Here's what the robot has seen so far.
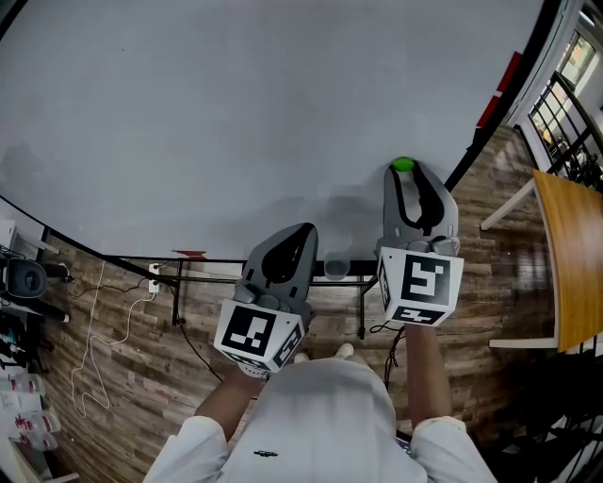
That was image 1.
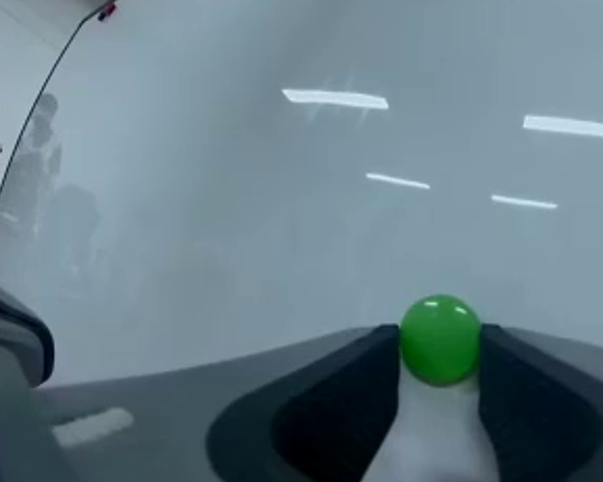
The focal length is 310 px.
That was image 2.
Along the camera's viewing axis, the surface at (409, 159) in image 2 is one hundred twenty-four millimetres out.
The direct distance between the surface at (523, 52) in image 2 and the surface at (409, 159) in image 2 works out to seventy-four millimetres.
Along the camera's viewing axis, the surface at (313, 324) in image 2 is one hundred thirty-eight millimetres out.
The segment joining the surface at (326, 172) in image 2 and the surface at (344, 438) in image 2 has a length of one hundred six millimetres.
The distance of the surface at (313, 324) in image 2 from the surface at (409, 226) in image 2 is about fifty-seven millimetres.
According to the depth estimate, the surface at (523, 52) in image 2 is ninety-nine millimetres from the camera.
